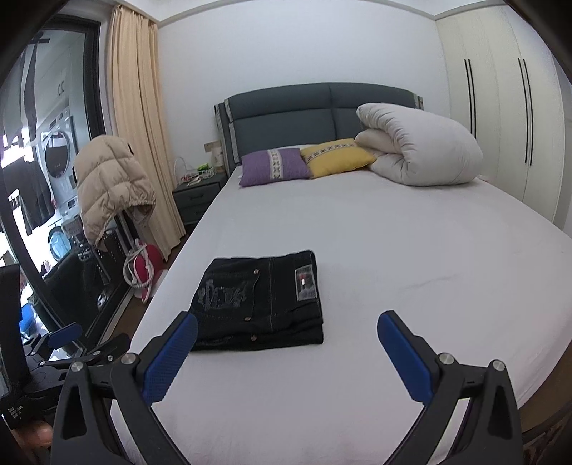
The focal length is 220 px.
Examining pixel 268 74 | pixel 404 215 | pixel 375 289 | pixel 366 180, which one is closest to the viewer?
pixel 375 289

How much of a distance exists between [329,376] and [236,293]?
0.775 feet

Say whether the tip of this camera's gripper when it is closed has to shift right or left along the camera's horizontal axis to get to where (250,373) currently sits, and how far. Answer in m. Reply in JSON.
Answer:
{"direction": "left", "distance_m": 0.056}

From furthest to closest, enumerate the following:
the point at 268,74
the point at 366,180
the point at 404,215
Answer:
the point at 268,74, the point at 366,180, the point at 404,215

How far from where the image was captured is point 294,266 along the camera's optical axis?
1.514 ft

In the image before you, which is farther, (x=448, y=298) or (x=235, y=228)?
(x=235, y=228)

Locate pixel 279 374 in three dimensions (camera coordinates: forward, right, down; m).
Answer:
(0.308, -0.007, 0.202)

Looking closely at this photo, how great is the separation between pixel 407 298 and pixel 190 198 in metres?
1.824

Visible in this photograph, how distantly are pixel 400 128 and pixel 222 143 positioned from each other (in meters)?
1.528

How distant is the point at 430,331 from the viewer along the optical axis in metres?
0.318

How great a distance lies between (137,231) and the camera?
1336 millimetres

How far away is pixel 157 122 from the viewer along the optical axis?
1.459m

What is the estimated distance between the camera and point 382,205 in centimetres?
81.2

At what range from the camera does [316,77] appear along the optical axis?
5.360 feet

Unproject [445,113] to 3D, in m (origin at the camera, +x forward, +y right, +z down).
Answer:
(1.831, 2.024, -1.677)

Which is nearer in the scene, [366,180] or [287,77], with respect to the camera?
[366,180]

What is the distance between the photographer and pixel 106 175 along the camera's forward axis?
0.859 metres

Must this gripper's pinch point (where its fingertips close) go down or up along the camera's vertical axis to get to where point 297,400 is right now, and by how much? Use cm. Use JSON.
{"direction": "down", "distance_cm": 18.7}

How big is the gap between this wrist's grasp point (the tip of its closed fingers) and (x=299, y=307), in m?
0.258

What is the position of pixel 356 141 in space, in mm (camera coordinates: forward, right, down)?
(1396, 515, -761)

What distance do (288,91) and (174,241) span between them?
65.76 inches

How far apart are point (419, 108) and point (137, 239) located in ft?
10.104

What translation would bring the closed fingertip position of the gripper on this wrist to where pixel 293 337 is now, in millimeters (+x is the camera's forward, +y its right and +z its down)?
(214, 14, 112)

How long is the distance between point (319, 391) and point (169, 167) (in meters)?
2.065

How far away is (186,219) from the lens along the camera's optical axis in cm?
189.5

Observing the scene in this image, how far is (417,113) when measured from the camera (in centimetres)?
87.7
